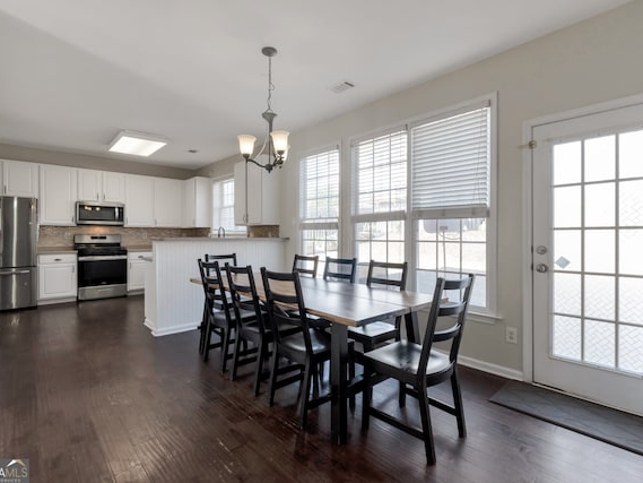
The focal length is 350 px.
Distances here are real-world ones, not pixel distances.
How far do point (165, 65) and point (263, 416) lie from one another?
9.73 feet

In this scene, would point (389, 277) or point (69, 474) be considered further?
point (389, 277)

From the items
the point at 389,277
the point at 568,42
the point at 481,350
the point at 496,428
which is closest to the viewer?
the point at 496,428

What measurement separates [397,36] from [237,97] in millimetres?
1844

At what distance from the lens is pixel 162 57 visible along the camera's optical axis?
2.89 m

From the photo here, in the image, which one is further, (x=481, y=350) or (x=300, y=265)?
(x=300, y=265)

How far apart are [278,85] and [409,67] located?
126 cm

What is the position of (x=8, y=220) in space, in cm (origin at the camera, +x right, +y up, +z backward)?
(-448, 31, -492)

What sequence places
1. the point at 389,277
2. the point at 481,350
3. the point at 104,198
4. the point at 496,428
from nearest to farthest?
the point at 496,428
the point at 481,350
the point at 389,277
the point at 104,198

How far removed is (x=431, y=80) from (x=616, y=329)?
8.30 ft

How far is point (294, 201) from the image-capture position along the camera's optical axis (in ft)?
16.2

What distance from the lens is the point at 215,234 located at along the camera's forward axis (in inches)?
267

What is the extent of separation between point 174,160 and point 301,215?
3471 mm

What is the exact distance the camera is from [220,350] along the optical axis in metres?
3.50

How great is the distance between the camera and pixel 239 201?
211 inches

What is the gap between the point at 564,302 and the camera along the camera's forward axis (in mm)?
2582

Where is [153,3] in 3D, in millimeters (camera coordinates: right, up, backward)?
(-1094, 1541, -2239)

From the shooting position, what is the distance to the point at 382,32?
259cm

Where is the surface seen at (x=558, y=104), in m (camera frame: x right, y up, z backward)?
(1.75, 1.01, -2.57)

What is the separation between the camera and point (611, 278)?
237cm

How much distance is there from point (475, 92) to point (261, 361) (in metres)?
2.85

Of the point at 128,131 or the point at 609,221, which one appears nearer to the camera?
the point at 609,221

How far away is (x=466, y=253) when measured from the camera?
3.12 meters
